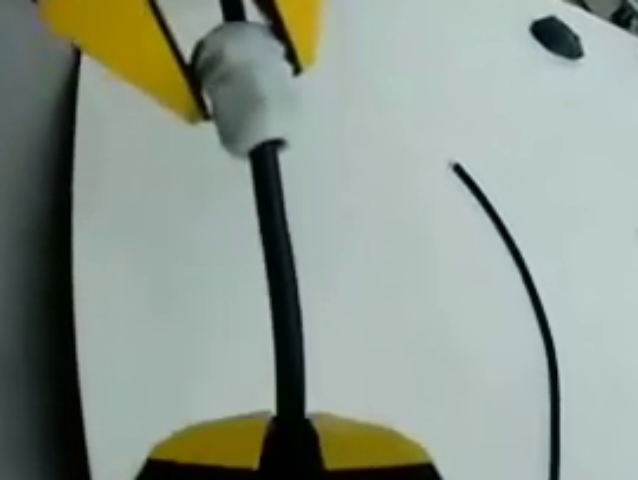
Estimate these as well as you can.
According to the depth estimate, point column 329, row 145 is 361 mm from the camera.
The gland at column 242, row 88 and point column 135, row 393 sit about 191 mm from each other.
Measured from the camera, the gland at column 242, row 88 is 100 mm away.
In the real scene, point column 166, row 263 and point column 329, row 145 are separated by 153 mm, point to point.
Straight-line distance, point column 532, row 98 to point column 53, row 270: 510 mm.
